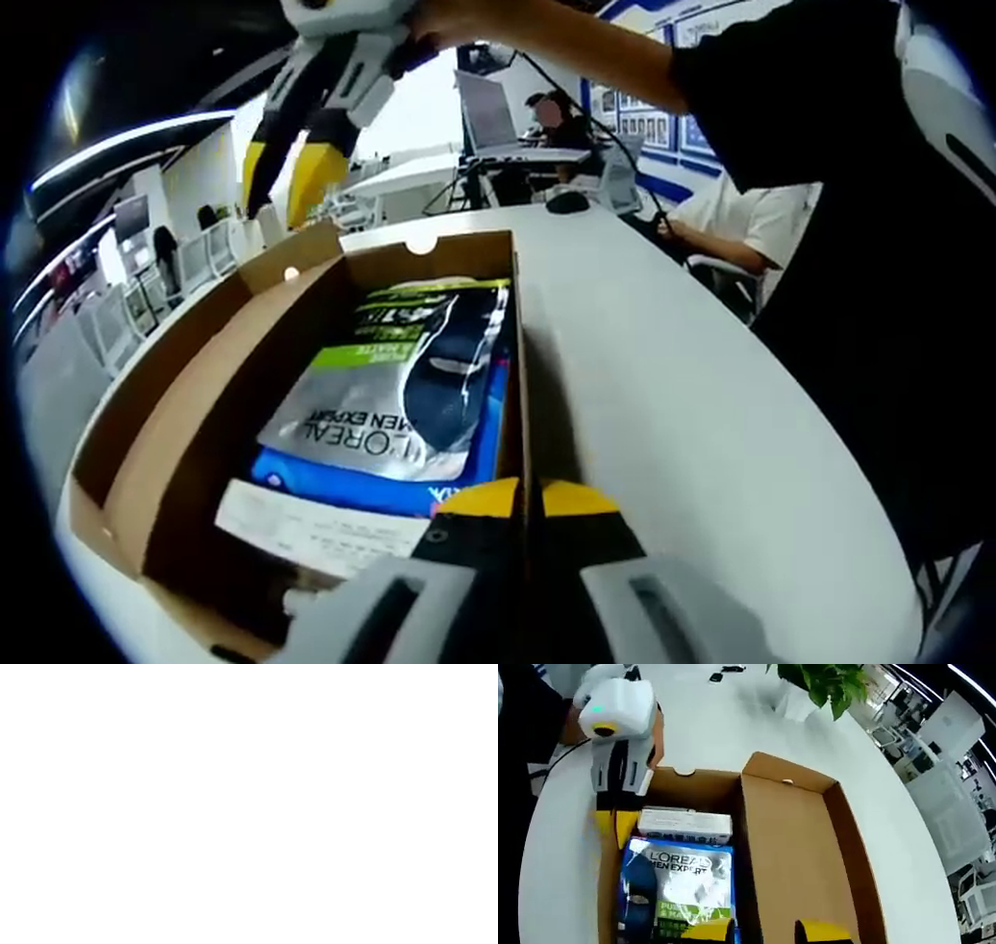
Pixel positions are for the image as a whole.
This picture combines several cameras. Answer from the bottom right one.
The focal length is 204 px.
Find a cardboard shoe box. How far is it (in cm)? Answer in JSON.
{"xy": [858, 854], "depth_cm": 26.3}
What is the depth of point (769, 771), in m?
0.282
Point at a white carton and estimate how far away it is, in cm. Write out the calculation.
Location: (684, 822)
Opposite edges: (683, 840), (686, 809)
Apparent size = √((686 - 683)² + (840 - 809)²) = 31 px
Physical size ≈ 3.8 cm
Depth = focal length × physical size / apparent size = 204 × 3.8 / 31 = 25.0 cm
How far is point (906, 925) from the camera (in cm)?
34.9
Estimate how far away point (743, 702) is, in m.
0.581
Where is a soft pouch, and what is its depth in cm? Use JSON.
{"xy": [680, 898], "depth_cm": 19.4}
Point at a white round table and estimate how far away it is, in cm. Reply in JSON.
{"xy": [723, 719], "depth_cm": 48.8}
